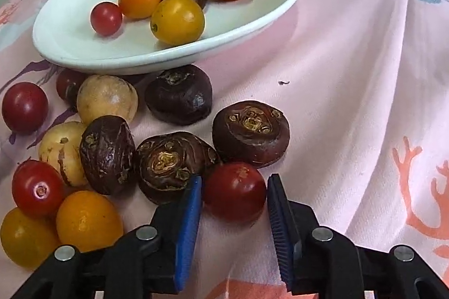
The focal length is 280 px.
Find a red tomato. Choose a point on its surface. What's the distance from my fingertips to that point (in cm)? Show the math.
Where the fingertips would meet: pixel (237, 188), depth ≈ 12.9 cm
Red tomato: pixel (235, 190), depth ≈ 11.8 cm
Ahead = object depth - fingertip depth = 11.8 - 12.9 = -1.1 cm
Right of the fingertips ≈ -0.1 cm
Down from the fingertips ≈ -0.2 cm
Distance = √(ahead² + right² + down²) = √((-1.1)² + (-0.1)² + (-0.2)²) = 1.1 cm
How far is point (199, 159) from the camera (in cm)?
13.6
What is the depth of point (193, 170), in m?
0.132
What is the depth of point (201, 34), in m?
0.207
